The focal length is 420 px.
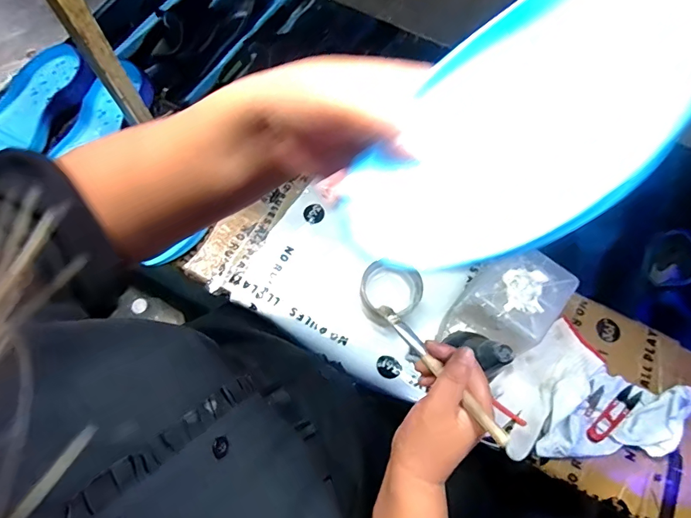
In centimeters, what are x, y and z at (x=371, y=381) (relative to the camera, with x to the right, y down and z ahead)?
(3.5, 16.7, 57.1)

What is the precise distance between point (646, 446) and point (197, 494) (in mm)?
548

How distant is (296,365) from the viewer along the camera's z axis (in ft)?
1.409

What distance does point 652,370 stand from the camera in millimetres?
578

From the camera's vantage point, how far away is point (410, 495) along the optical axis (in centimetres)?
33.8

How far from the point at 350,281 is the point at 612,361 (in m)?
0.381

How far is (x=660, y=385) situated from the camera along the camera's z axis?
570 millimetres

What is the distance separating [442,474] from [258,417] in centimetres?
16.5

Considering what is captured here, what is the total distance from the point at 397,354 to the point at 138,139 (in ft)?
1.350

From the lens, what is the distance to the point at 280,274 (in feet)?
2.012

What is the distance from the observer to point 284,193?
0.670 meters

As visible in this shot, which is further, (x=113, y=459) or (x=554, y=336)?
(x=554, y=336)

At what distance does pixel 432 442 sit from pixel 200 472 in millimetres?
182

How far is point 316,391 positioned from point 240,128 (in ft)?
0.869

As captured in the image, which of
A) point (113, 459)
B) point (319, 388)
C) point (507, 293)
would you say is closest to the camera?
point (113, 459)

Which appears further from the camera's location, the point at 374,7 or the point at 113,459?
the point at 374,7

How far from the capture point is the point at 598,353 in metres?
0.575

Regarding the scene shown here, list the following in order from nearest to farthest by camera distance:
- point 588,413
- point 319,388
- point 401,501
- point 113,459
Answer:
1. point 113,459
2. point 401,501
3. point 319,388
4. point 588,413

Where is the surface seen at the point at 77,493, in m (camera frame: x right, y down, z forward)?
(-0.127, 0.111, 0.197)

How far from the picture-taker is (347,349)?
1.885 feet

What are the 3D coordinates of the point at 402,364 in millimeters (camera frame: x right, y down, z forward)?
(77, 144, 568)

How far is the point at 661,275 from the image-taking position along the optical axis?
641mm

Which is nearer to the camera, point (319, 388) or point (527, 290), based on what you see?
point (319, 388)
